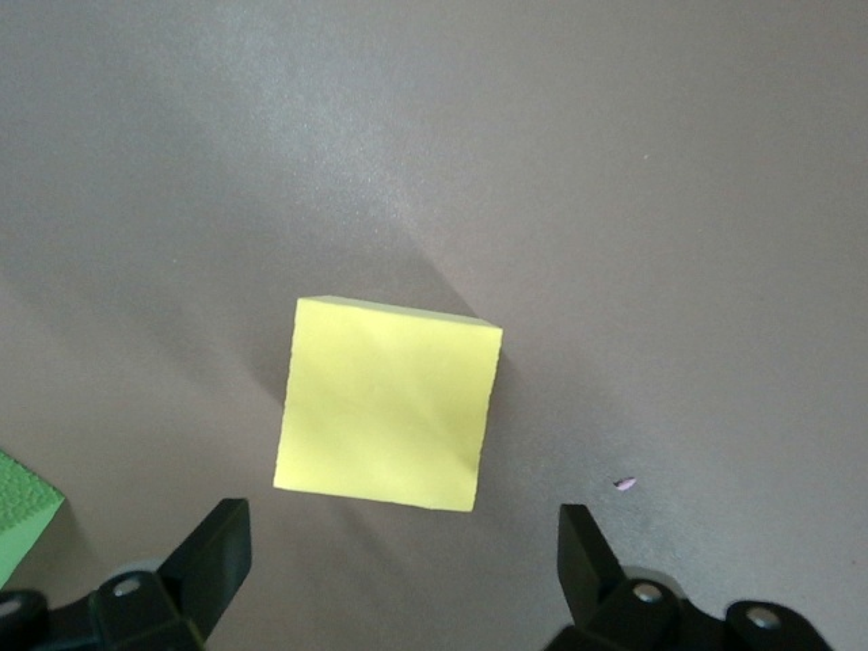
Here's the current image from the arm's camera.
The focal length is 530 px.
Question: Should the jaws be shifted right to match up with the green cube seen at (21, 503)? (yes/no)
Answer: No

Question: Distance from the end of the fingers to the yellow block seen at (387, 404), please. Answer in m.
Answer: 0.04 metres

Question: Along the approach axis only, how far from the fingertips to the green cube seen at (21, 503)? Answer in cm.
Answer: 4 centimetres

